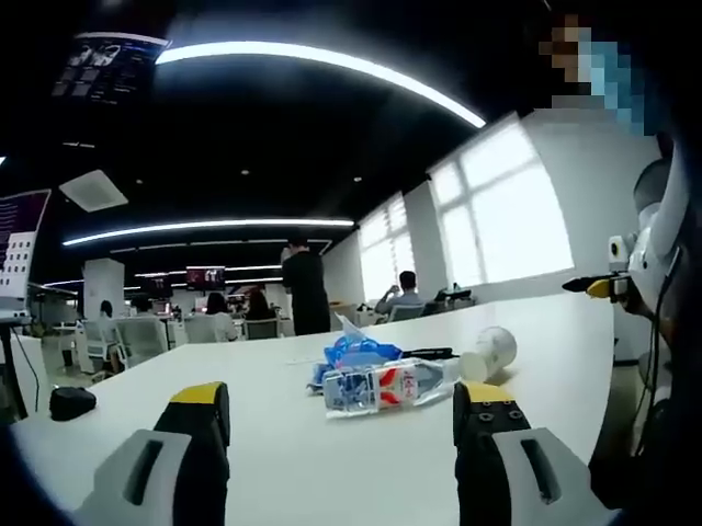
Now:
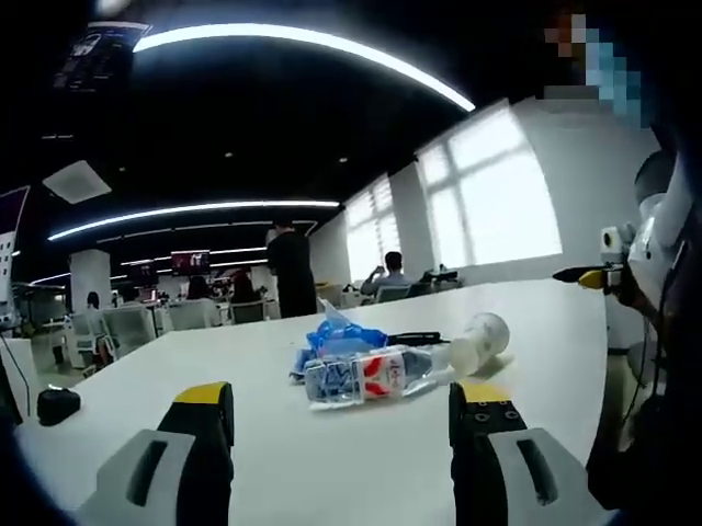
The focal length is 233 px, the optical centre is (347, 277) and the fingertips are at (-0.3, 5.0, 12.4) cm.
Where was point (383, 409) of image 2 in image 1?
[396, 417]
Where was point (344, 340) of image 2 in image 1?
[361, 353]
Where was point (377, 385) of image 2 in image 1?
[392, 394]
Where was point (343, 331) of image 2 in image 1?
[359, 345]
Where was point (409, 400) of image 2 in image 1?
[421, 409]
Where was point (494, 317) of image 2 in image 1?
[502, 330]
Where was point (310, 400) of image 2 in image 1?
[328, 408]
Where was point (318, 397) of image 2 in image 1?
[335, 405]
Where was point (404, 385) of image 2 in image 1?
[416, 395]
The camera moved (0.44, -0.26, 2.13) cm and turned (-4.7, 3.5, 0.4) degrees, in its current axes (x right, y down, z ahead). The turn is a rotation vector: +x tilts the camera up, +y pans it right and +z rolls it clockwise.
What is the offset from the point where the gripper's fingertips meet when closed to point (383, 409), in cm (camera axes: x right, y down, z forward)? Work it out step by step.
In image 1: (396, 417)
Lens distortion: too large to triangulate
Depth ≈ 22.2 cm
Right of the camera ≈ 4.0 cm
Down from the camera ≈ 14.4 cm
Offset = (right, down, depth) − fingertips = (4.0, 14.4, 22.2) − (-0.3, 5.0, 12.4) = (4.3, 9.4, 9.8) cm
Would closing now pinch that exact spot? no
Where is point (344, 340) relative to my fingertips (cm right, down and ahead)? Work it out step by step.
In image 1: (361, 353)
Lens distortion: small
With the camera's turn undone = (361, 353) rotated by (4.7, -3.5, -0.4) degrees = (347, 332)
Shift in y = 332 − 340 = -8 px, too small to triangulate
Depth ≈ 32.3 cm
Right of the camera ≈ -0.3 cm
Down from the camera ≈ 9.0 cm
Offset = (right, down, depth) − fingertips = (-0.3, 9.0, 32.3) − (-0.3, 5.0, 12.4) = (0.0, 4.0, 19.9) cm
Would closing now pinch that exact spot? no
